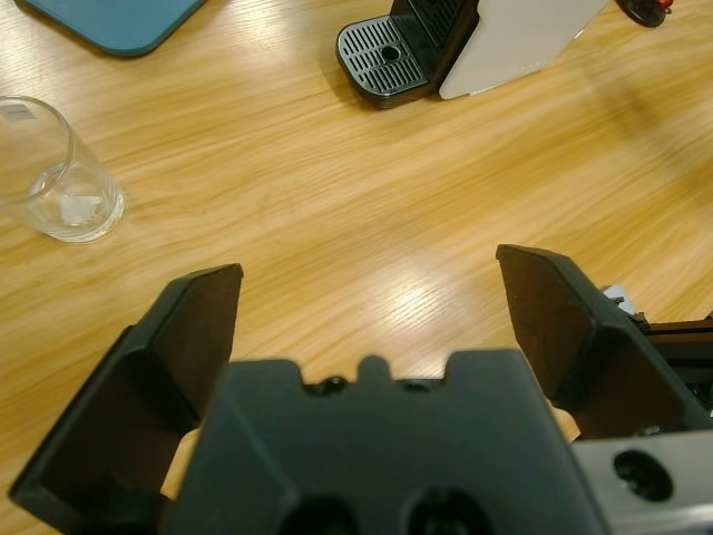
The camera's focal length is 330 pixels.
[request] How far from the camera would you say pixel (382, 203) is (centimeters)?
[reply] About 33.0 centimeters from the camera.
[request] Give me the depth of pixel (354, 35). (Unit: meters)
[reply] It's 0.325 meters away.
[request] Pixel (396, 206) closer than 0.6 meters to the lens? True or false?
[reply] true
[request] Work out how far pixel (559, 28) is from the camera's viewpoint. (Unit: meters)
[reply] Maybe 0.331 meters.
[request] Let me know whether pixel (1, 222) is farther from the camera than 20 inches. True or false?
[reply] false
